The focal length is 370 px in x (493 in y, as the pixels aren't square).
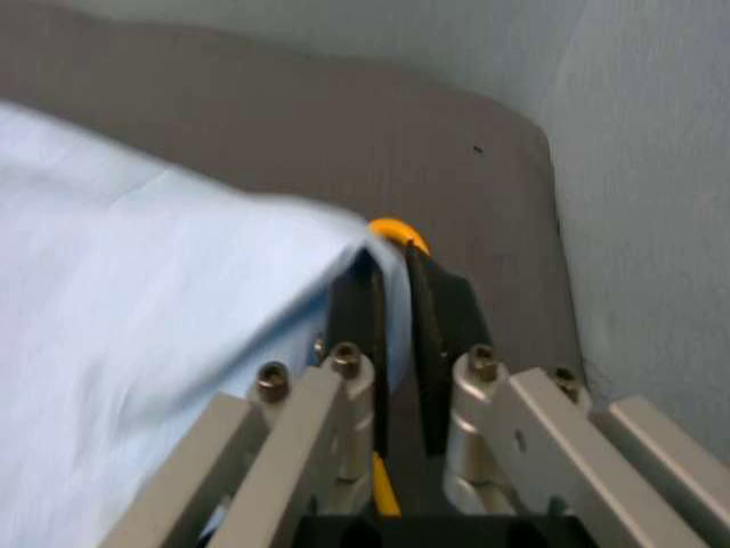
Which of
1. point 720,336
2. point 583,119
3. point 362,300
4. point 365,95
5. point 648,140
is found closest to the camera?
point 362,300

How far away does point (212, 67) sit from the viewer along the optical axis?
1.194 feet

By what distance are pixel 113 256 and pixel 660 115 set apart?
13.11 inches

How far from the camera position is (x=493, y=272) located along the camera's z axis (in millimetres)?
301

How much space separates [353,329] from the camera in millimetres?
100

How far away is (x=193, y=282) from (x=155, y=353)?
1.27 inches

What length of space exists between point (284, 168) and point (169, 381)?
17.9 cm

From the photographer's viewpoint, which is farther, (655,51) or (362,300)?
(655,51)

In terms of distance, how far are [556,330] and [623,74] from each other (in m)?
0.14

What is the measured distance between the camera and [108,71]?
341 mm

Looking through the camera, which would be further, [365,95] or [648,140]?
[365,95]

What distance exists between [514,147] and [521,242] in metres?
0.10

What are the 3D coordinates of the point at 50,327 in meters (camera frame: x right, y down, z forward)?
(-0.172, 0.022, 0.201)

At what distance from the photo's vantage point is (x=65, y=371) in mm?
191

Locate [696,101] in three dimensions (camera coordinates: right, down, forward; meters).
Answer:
(0.186, -0.072, 0.202)

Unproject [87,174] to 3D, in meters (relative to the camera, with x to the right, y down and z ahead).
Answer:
(-0.177, -0.048, 0.235)

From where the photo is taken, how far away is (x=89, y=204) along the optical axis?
224mm

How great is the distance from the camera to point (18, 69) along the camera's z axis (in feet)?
1.06

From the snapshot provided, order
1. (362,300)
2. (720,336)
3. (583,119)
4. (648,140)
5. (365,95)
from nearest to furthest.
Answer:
1. (362,300)
2. (720,336)
3. (648,140)
4. (583,119)
5. (365,95)

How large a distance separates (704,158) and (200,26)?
1.392 ft

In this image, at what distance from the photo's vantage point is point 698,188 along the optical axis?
7.63 inches

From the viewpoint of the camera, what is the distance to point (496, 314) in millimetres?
283
